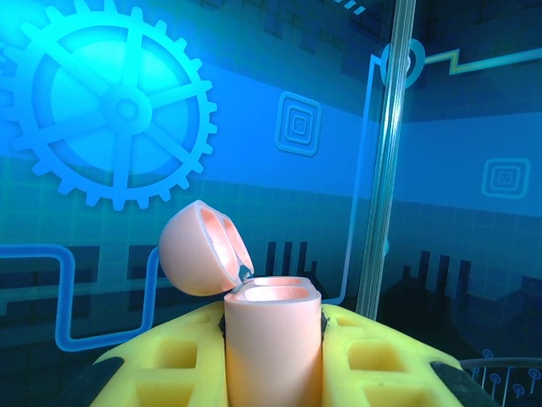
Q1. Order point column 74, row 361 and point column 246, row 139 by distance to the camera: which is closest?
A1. point column 74, row 361

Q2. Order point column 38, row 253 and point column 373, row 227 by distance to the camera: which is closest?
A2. point column 38, row 253

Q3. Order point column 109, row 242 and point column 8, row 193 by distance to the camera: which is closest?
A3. point column 8, row 193

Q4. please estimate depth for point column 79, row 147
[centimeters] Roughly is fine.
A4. 44 cm

